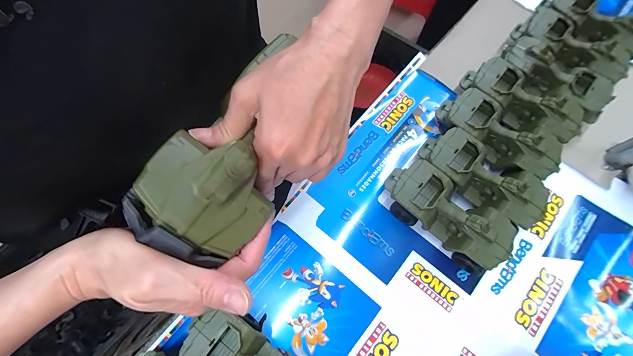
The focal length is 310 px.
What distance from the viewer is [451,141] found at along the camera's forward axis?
0.466 meters

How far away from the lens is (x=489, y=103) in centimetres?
48.7

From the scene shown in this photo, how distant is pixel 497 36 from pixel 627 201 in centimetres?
42.4

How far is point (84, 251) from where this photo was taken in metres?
0.181

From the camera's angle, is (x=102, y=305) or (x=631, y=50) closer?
(x=631, y=50)

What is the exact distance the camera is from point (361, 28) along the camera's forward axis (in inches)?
7.93

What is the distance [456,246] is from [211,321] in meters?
0.338

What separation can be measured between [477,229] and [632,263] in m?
0.282

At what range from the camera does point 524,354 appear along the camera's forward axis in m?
0.423

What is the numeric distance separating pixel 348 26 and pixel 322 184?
337mm

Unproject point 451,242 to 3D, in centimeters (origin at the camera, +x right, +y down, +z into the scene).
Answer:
(19.4, 9.3, 43.9)

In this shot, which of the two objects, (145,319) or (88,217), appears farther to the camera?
(145,319)

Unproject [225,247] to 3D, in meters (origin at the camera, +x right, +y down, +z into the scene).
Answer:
(-0.058, 0.044, 0.196)

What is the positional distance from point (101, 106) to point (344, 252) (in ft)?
1.253

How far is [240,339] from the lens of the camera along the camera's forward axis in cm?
37.2

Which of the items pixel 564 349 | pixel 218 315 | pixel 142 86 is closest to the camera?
pixel 142 86

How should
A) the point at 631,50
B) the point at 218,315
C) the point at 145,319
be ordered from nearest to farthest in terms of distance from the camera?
the point at 218,315
the point at 631,50
the point at 145,319

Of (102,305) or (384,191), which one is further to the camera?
(102,305)

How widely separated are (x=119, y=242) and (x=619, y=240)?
65.6 centimetres

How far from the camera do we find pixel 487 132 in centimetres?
48.1

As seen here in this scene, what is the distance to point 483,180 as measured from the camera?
1.481 feet

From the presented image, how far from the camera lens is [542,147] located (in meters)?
0.442

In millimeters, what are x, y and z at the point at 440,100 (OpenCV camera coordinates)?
(235, -147, 579)
